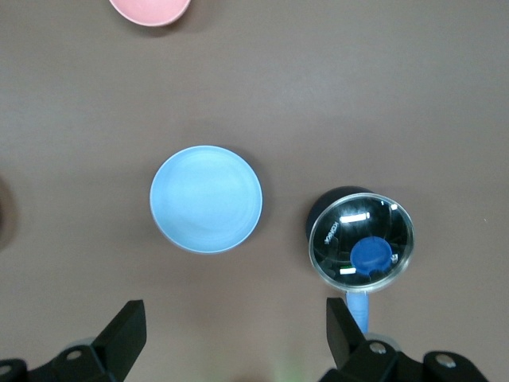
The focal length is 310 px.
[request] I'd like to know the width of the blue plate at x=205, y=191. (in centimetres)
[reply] 19.9 centimeters
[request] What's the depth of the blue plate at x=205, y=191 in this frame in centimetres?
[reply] 56.8 centimeters
